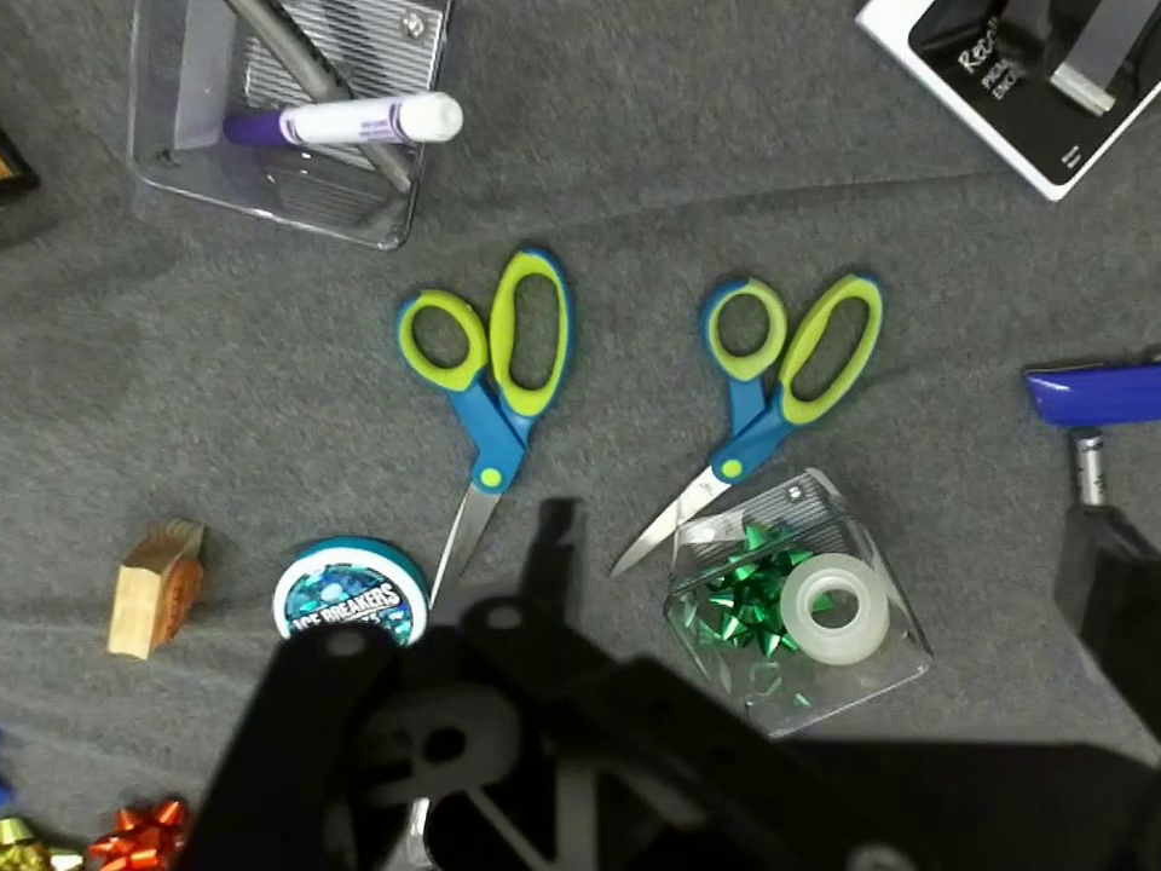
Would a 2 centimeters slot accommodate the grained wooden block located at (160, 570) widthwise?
No
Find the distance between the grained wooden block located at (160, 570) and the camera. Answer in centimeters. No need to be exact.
Close to 41 centimeters.
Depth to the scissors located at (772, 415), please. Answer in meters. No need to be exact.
0.44 meters from the camera.
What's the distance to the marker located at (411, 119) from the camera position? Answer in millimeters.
Somewhere near 293 millimeters.
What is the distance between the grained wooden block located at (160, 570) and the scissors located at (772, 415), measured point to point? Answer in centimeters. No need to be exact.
Somewhere around 30 centimeters.
